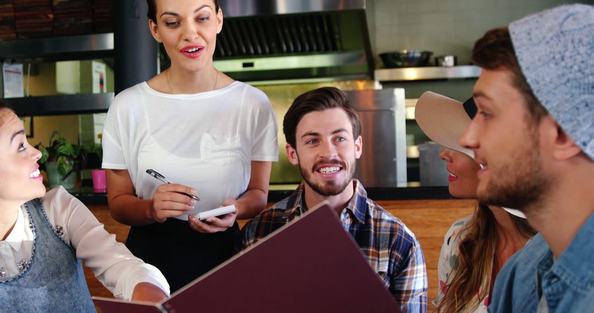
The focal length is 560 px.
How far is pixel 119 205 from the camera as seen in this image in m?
1.61

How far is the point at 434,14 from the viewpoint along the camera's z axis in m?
5.64

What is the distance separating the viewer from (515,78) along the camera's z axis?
81 cm

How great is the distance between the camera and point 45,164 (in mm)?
3561

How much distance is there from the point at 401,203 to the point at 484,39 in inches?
76.9

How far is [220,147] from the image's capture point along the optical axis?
1.61 meters

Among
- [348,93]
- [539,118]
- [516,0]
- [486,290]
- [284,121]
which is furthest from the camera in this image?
[516,0]

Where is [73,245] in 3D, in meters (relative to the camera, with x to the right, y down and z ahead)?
(-0.57, 0.23, 1.43)

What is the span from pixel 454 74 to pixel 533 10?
50.0 inches

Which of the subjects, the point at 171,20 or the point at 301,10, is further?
the point at 301,10

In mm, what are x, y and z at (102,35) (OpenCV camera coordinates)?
(-1319, -819, 3822)

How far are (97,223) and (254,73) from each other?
11.9 ft

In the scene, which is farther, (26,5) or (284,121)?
(26,5)

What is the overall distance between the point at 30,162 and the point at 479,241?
116 cm

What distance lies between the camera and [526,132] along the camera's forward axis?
80 centimetres

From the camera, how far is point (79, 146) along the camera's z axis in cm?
361

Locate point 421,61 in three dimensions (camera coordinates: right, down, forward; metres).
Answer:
(1.13, -0.87, 5.15)

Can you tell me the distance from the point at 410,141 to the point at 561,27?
4.61 meters

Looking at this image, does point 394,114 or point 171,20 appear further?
point 394,114

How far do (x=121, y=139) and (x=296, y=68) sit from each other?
130 inches

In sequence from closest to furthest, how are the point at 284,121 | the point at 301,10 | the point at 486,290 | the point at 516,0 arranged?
the point at 486,290
the point at 284,121
the point at 301,10
the point at 516,0

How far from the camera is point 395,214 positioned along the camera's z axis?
9.17 ft

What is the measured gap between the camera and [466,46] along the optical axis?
5574 mm
